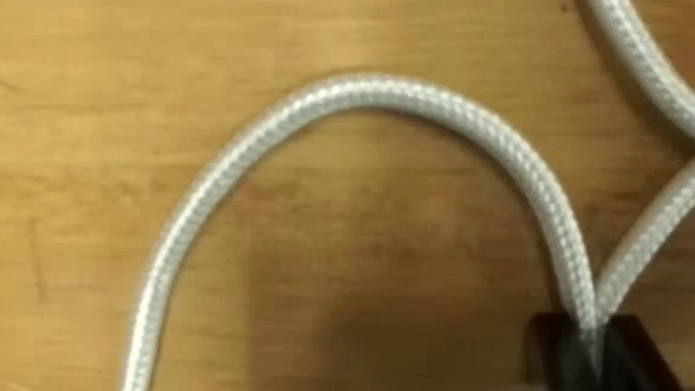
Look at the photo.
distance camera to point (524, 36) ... 15.6 centimetres
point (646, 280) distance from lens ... 16.7 centimetres
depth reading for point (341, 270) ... 17.2 centimetres
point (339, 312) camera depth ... 17.4 centimetres
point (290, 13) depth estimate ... 15.9 centimetres
